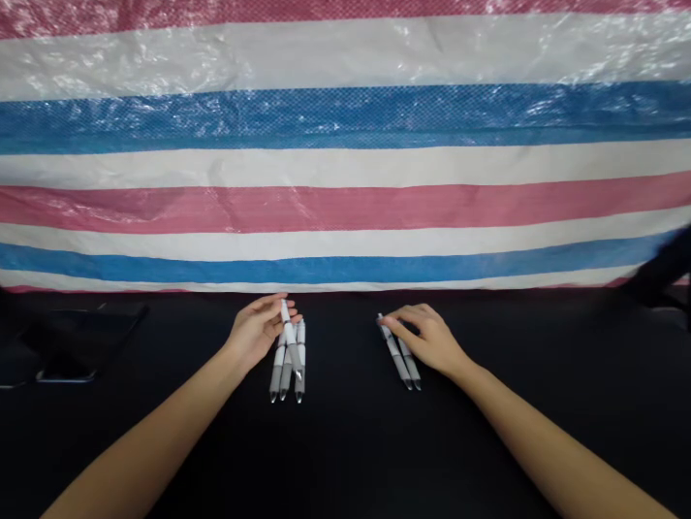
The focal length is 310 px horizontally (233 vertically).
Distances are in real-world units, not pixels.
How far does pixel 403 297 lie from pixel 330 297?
128 millimetres

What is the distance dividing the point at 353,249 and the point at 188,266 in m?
0.237

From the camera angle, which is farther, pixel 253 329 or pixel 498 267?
pixel 498 267

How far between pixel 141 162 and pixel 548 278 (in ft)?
2.119

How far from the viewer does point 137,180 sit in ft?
1.070

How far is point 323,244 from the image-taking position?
397 millimetres

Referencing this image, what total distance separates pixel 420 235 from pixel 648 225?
0.355 meters

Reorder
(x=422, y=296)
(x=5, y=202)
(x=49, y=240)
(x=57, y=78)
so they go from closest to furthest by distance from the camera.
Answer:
(x=57, y=78) → (x=5, y=202) → (x=49, y=240) → (x=422, y=296)

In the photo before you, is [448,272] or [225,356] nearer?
[225,356]

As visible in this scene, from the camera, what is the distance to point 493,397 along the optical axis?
0.344 metres

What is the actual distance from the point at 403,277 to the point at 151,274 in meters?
0.379

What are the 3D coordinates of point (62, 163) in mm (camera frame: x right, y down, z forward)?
(-340, -152, 317)

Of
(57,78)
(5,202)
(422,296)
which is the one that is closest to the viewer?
(57,78)

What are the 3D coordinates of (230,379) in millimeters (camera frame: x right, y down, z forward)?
(-133, 184, 345)

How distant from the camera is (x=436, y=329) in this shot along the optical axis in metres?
0.410

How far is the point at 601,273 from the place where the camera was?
23.19 inches

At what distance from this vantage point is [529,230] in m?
0.446

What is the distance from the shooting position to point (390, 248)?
41.7 cm

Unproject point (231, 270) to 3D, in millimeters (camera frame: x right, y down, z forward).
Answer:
(-165, 21, 427)

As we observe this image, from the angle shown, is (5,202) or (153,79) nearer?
(153,79)

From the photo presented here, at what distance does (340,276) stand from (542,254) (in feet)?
0.988

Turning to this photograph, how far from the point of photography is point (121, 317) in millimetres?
443

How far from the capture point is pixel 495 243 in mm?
447
